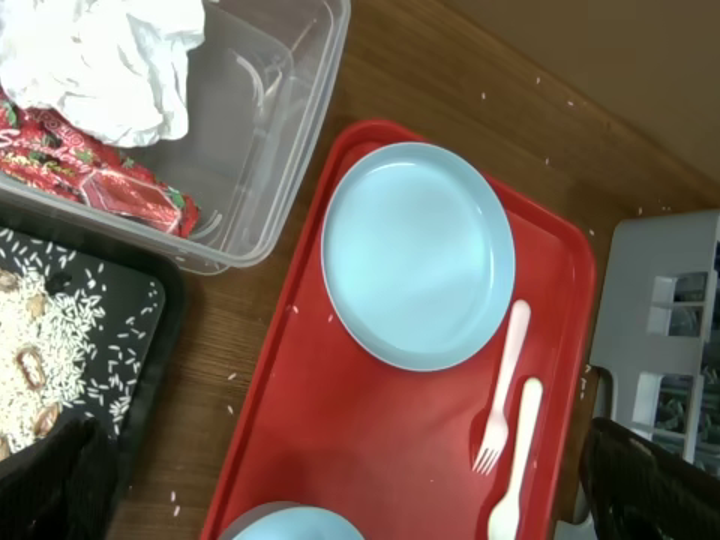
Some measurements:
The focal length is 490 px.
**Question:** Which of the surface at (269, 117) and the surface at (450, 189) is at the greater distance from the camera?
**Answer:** the surface at (450, 189)

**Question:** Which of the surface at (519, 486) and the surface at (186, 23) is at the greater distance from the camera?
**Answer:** the surface at (519, 486)

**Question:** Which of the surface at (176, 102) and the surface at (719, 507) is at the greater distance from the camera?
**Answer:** the surface at (176, 102)

